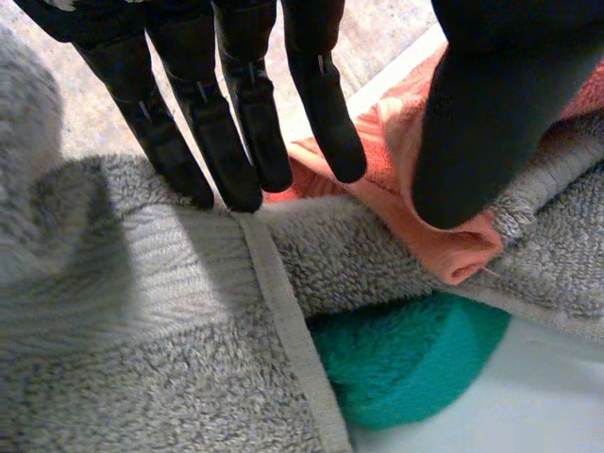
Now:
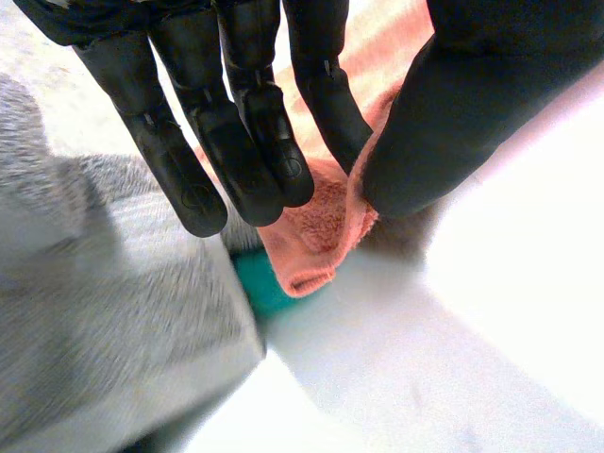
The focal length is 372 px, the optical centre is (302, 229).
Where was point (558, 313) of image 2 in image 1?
out of view
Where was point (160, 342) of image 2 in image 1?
out of view
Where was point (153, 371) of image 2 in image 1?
out of view
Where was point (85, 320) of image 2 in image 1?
[49, 422]
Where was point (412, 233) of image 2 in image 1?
out of view
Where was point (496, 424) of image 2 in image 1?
out of view
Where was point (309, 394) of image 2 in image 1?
out of view
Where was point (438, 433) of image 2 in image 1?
out of view
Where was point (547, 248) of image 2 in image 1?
out of view
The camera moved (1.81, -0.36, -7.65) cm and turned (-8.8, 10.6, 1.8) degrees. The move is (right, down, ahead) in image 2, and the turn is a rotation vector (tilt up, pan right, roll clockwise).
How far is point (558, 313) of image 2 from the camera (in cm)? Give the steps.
In image 1: out of view, so can't triangulate
Depth: about 13.2 cm
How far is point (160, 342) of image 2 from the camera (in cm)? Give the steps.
In image 1: out of view, so can't triangulate
Depth: about 17.2 cm
